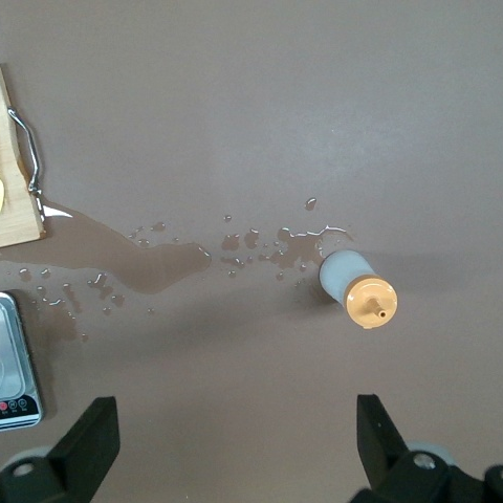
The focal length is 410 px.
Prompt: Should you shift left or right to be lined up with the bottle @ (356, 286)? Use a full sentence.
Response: In this image, the bottle @ (356, 286) sits on the gripper's right.

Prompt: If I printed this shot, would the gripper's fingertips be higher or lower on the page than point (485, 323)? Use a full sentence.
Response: The gripper's fingertips are lower in the shot.

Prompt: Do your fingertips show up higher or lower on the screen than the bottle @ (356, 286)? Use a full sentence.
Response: The fingertips are lower in the shot.

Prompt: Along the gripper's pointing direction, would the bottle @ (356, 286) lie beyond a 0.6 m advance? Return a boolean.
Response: False

